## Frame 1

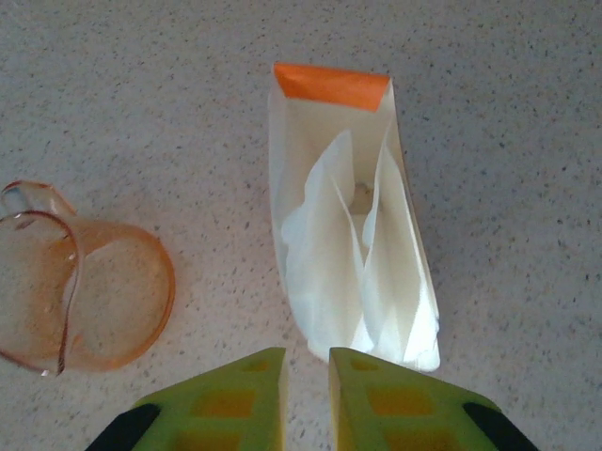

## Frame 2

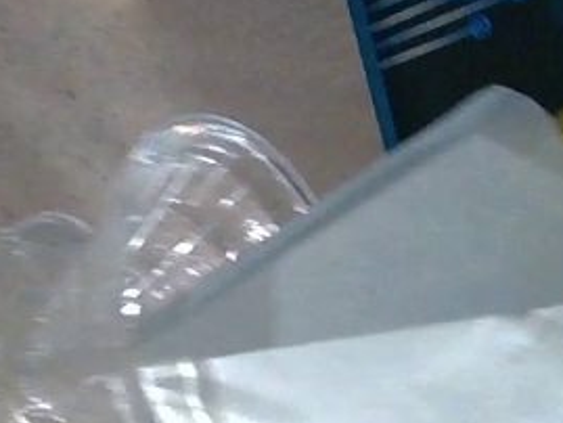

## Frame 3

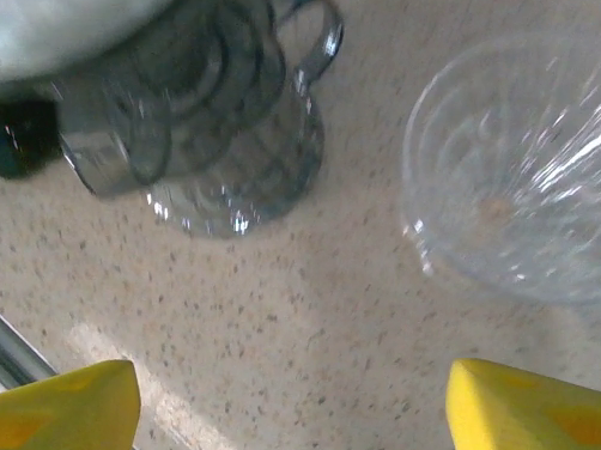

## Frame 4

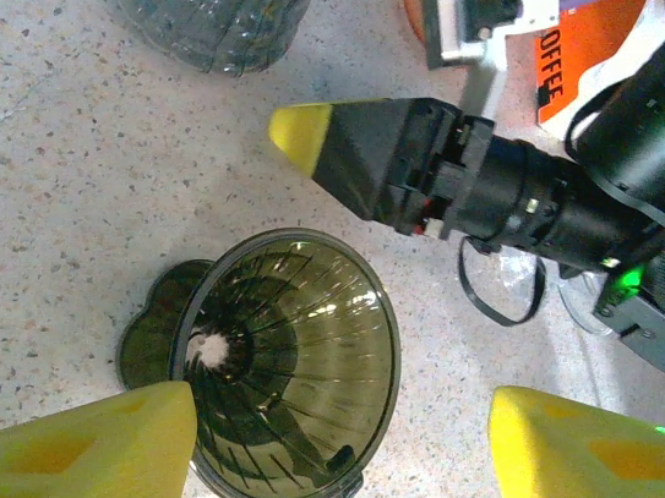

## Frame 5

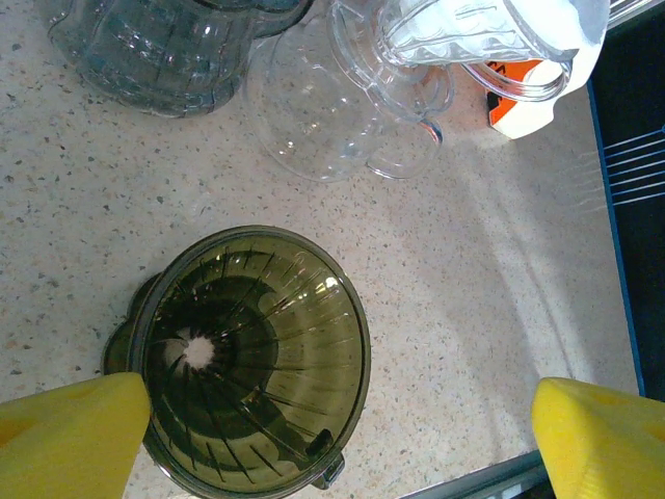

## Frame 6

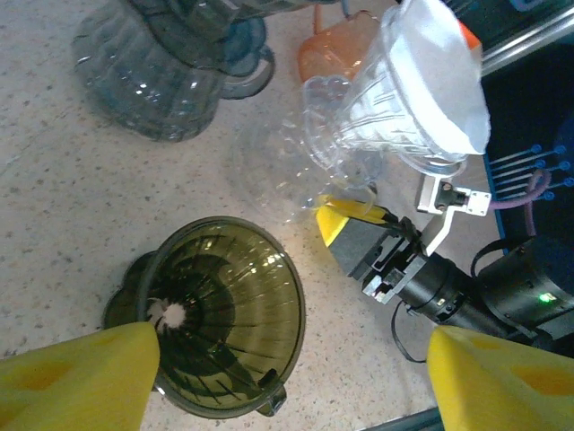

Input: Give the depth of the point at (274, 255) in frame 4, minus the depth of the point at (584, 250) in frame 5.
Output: -39.6 cm
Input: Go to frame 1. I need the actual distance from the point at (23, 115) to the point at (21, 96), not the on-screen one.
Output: about 2.2 cm
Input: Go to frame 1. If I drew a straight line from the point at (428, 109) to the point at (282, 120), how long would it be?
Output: about 16.7 cm
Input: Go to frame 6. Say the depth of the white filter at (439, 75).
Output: about 20.5 cm
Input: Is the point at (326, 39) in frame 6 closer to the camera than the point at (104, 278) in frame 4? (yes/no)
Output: no
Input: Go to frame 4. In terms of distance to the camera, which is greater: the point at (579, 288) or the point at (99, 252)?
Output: the point at (579, 288)
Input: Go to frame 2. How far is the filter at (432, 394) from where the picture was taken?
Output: about 17.5 cm
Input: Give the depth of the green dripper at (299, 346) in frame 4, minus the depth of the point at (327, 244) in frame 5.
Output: -5.9 cm
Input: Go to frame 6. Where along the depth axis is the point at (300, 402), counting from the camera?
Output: about 30.1 cm
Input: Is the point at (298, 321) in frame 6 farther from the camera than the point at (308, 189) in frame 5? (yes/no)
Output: no
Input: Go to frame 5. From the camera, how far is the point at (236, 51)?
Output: about 21.1 cm
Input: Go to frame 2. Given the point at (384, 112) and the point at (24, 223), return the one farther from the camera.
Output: the point at (384, 112)
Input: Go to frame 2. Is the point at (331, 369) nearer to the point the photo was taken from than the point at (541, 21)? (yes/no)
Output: yes
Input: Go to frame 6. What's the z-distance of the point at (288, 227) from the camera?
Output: about 34.5 cm
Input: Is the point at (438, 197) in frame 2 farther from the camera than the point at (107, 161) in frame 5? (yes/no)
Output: no
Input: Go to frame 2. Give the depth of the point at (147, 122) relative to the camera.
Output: about 47.4 cm
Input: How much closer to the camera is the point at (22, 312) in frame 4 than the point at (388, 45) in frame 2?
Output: 61.7 cm
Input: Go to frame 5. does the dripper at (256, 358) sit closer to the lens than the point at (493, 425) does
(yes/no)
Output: yes
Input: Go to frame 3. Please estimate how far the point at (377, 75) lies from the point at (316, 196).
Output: about 8.2 cm
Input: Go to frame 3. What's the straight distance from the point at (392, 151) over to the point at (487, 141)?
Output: about 5.2 cm
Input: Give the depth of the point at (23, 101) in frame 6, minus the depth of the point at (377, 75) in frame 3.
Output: -5.4 cm
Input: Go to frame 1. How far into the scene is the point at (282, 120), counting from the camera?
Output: about 16.3 cm
